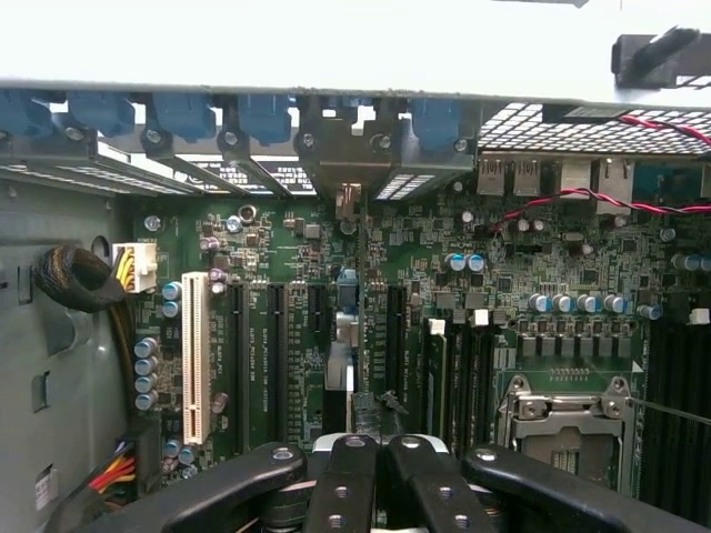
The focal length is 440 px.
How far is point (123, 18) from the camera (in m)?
0.073
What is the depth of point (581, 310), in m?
0.233
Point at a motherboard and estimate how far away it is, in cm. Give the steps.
Location: (497, 327)
Edges: (137, 322), (649, 334)
Apparent span = sqrt((649 - 137)^2 + (334 - 322)^2) = 512 px
True span ≈ 27.3 cm
Depth = focal length * true span / apparent span = 440 * 27.3 / 512 = 23.5 cm
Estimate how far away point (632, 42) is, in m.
0.076
